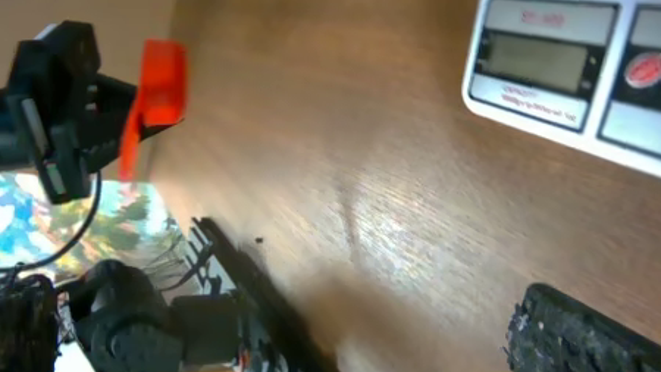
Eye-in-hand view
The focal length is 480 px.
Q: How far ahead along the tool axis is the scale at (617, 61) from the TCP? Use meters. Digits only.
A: 0.118
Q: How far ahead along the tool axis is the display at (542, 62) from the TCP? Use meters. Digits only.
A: 0.146
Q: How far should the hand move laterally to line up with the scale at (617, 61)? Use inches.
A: 5.2 right
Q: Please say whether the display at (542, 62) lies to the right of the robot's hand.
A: Yes
